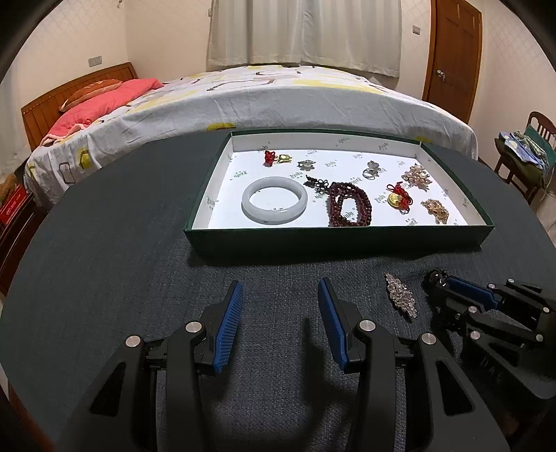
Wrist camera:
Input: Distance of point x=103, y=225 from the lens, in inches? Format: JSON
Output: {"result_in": 8.6}
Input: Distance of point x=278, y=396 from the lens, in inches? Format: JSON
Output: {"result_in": 4.1}
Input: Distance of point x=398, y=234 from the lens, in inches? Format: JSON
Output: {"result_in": 6.2}
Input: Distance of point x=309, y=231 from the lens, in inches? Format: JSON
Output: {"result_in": 6.0}
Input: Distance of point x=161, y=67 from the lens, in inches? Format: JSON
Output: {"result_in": 51.6}
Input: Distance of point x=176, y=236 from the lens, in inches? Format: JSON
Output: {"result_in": 7.9}
